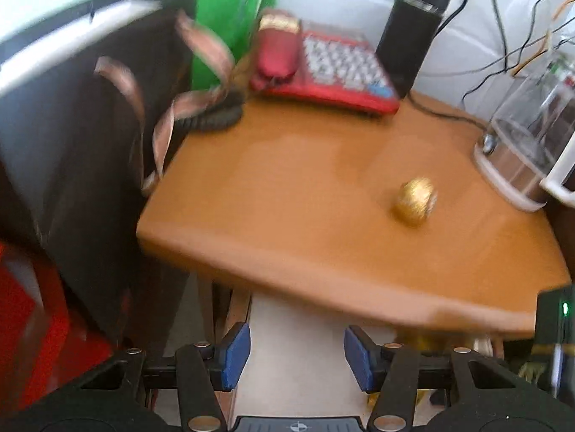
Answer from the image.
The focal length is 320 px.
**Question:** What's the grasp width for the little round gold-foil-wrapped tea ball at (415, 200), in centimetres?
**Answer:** 3.2 centimetres.

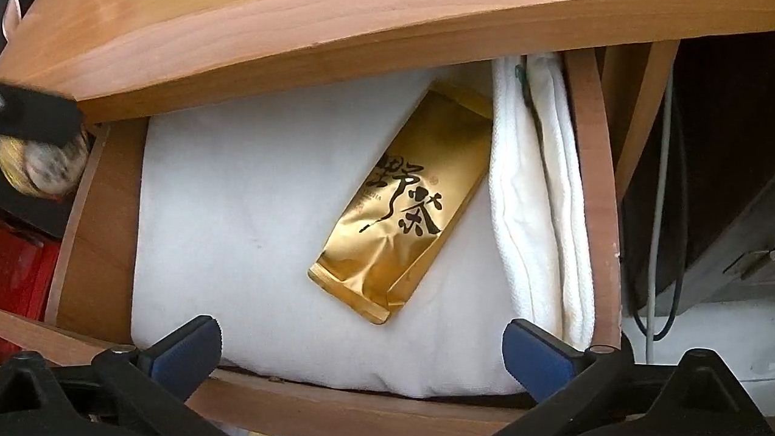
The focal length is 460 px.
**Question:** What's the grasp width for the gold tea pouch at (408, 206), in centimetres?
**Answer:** 5.5 centimetres.

